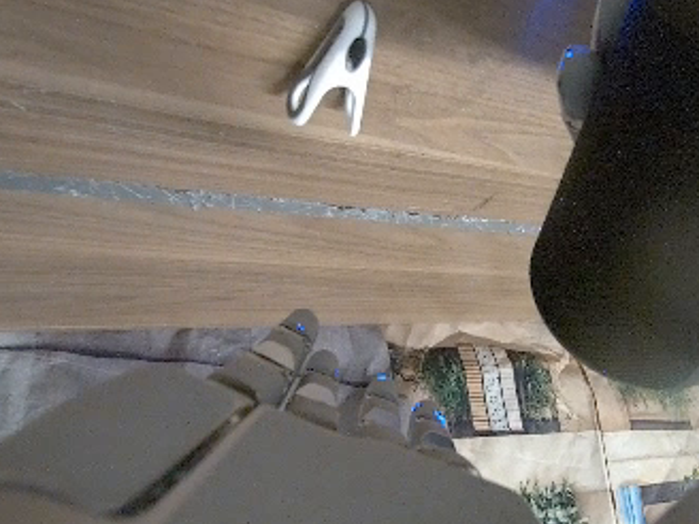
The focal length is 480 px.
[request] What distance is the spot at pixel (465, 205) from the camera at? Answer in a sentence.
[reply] I'd estimate 37.3 centimetres.
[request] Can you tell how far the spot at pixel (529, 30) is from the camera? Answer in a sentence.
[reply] Its depth is about 23.0 centimetres.
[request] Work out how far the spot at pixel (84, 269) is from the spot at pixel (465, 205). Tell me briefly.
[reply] Roughly 29.1 centimetres in a straight line.
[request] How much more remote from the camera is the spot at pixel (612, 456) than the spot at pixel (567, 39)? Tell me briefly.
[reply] 42.7 centimetres.
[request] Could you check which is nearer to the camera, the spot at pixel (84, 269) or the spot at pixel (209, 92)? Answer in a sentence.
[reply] The spot at pixel (209, 92) is nearer the lens.
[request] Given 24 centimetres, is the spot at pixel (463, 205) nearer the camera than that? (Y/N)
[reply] N
